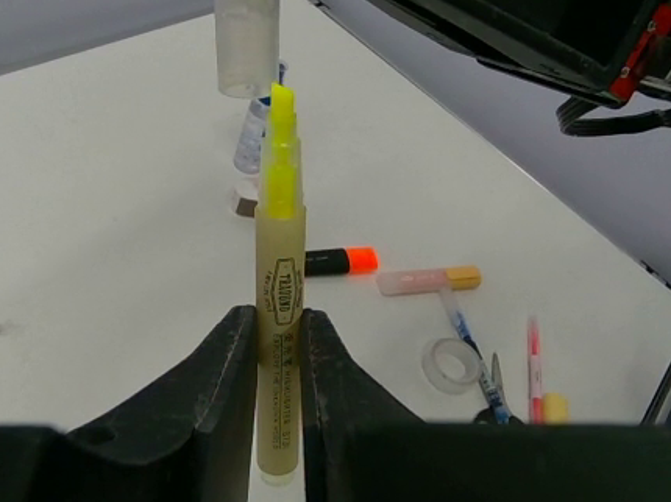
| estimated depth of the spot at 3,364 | 0.437 meters |
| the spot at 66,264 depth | 0.505 meters |
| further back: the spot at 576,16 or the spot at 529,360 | The spot at 529,360 |
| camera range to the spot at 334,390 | 0.092 meters |
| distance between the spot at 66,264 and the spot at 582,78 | 0.475 meters |
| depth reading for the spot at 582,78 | 0.122 meters |
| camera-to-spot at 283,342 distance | 0.136 meters |
